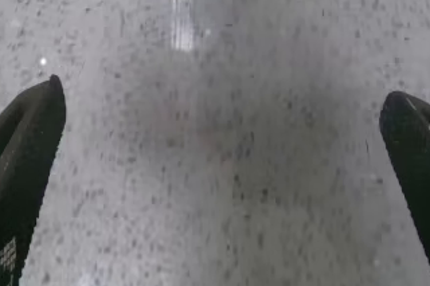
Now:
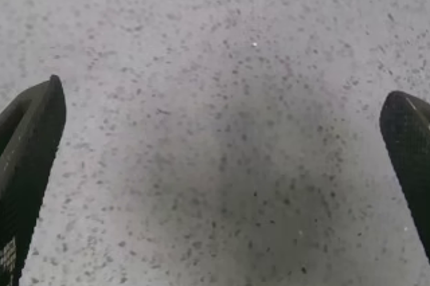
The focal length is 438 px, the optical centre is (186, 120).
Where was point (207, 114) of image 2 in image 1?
[215, 274]
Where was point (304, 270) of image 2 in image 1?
out of view
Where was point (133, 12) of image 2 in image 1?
[125, 138]
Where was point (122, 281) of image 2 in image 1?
out of view
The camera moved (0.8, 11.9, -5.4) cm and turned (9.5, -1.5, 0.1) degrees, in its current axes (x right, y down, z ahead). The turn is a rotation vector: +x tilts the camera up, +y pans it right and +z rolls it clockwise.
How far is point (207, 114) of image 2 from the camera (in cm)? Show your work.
Match in image 1: (215, 274)
Lens distortion: small
Without the rotation = (215, 274) rotated by (-9.5, 1.5, -0.1) degrees = (230, 362)
Disparity in y = 362 - 114 = 248 px
Pixels from centre = 362 - 120 = 242 px
Depth = (focal length × move down - pixels from centre × move ahead) / disparity = (438 × 11.9 - 242 × (-5.4)) / 248 = (5212.2 - (-1306.8)) / 248 = 6519 / 248 = 26.3 cm
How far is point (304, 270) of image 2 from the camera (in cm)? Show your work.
Match in image 1: out of view, so can't triangulate
Estimated depth ≈ 23.3 cm
